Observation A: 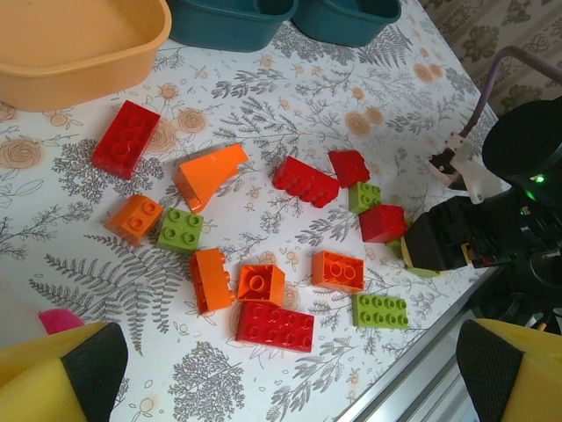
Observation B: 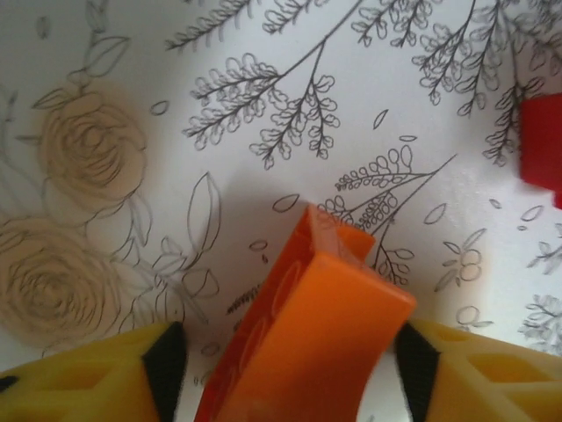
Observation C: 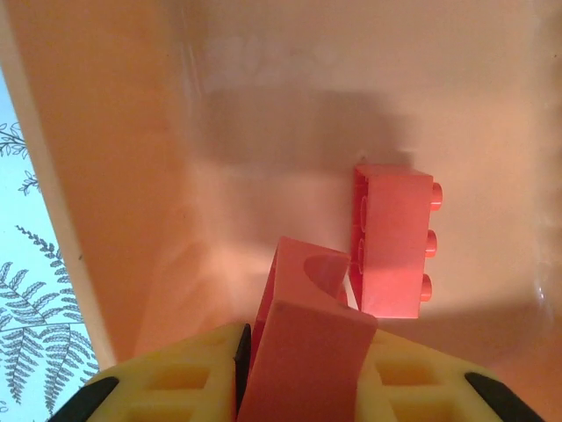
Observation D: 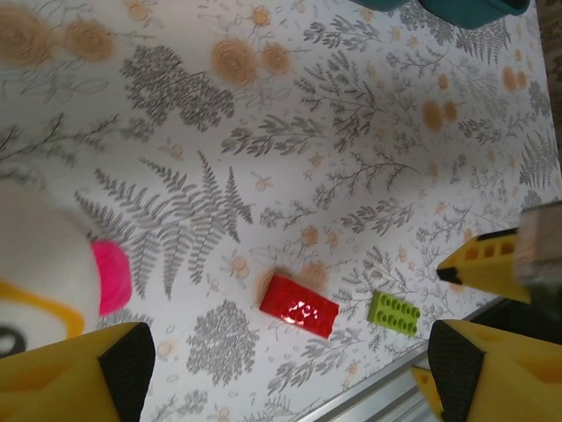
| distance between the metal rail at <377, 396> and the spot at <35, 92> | 386 mm. |
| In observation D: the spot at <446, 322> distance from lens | 85 mm. |
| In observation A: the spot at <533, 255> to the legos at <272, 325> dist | 239 mm. |
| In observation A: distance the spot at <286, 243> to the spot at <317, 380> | 128 mm. |
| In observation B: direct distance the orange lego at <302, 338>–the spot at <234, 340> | 34 mm. |
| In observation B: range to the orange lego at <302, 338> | 58 mm. |
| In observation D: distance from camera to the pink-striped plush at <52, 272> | 150 mm. |
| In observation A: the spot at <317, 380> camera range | 306 mm. |
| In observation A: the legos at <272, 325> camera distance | 287 mm. |
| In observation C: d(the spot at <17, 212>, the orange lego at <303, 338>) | 157 mm. |
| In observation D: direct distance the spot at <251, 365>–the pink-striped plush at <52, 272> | 176 mm. |
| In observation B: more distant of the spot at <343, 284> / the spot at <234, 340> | The spot at <234, 340>. |
